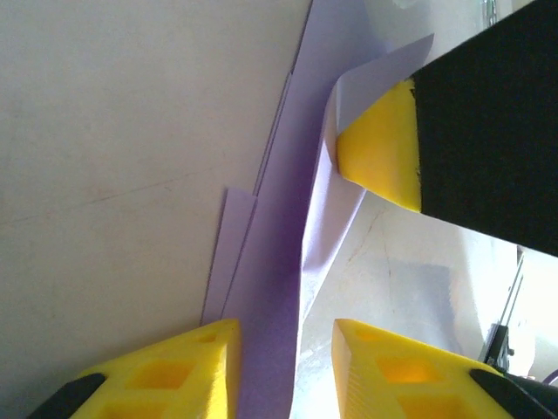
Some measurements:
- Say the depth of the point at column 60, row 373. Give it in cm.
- Somewhere near 7.0 cm.
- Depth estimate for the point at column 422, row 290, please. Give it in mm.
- 223 mm or so.
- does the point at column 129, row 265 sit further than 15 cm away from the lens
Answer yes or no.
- no
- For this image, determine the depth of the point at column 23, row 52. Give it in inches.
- 2.5 in.
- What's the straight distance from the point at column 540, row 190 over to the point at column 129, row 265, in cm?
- About 9.5 cm.
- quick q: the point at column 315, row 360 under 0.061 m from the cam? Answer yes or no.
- no
